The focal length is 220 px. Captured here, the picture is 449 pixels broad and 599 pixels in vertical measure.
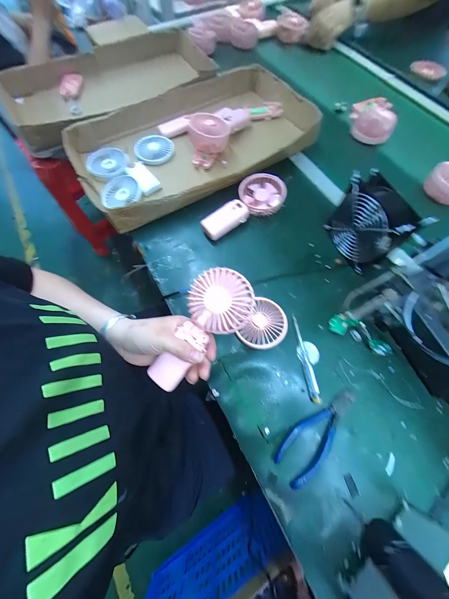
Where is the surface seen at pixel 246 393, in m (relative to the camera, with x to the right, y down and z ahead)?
(0.034, 0.146, 0.338)

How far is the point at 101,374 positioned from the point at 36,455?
0.084m

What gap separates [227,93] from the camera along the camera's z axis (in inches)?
21.74

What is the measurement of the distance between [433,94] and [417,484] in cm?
100.4

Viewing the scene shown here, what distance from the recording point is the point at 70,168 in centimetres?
75.7

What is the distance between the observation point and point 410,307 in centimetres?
30.3

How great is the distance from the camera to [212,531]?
79.2 cm

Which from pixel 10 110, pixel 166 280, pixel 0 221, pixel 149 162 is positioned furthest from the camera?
pixel 0 221

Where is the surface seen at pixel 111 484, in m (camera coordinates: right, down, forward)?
(-0.102, 0.167, 0.196)

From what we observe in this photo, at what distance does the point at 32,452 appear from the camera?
16.8 centimetres

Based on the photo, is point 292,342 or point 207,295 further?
point 292,342

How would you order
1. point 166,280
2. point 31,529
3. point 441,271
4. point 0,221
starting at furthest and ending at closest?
point 0,221 → point 166,280 → point 441,271 → point 31,529

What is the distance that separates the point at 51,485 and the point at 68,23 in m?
1.159

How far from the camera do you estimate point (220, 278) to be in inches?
10.68

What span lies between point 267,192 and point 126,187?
300mm

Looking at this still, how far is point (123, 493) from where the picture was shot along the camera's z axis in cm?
20.5

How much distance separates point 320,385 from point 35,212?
1.688 metres

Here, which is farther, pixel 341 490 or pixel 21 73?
pixel 21 73

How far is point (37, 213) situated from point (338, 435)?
173.7 cm

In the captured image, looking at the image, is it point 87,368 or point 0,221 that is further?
point 0,221

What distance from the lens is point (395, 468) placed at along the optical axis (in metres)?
0.298

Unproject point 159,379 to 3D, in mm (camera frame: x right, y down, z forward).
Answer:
(-87, 109, 293)

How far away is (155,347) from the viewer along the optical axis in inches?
10.79
